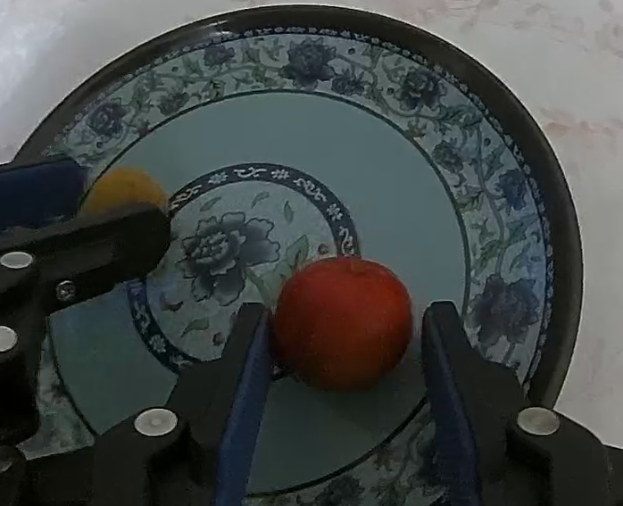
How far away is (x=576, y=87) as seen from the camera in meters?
0.164

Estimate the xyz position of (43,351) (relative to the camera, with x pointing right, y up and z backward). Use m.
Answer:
(-0.080, -0.031, -0.149)

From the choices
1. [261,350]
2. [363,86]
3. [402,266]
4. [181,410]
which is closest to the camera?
[181,410]

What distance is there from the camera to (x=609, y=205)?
14.3cm

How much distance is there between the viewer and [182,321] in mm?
148

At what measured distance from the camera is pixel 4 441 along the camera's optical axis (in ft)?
0.245

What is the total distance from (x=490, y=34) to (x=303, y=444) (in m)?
0.153

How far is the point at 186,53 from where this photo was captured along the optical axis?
0.181 meters

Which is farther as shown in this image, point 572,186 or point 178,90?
point 178,90

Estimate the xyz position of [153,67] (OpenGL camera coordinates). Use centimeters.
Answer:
(-5.7, 6.4, -18.0)

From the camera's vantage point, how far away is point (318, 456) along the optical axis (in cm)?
12.5

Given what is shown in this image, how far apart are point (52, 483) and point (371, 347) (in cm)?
6.5

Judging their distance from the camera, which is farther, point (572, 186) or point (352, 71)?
point (352, 71)

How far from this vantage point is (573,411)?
0.400 ft

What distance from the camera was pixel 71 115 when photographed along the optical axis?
0.175 meters

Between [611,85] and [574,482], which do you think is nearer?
[574,482]

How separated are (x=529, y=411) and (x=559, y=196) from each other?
6.8 cm

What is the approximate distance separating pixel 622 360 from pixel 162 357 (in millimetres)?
121

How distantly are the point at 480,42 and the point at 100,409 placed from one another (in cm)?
17.4

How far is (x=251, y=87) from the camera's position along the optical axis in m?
0.178

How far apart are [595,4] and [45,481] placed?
227mm

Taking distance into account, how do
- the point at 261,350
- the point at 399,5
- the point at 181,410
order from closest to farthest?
the point at 181,410 → the point at 261,350 → the point at 399,5

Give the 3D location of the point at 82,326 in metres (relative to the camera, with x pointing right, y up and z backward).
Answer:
(-0.068, -0.023, -0.153)
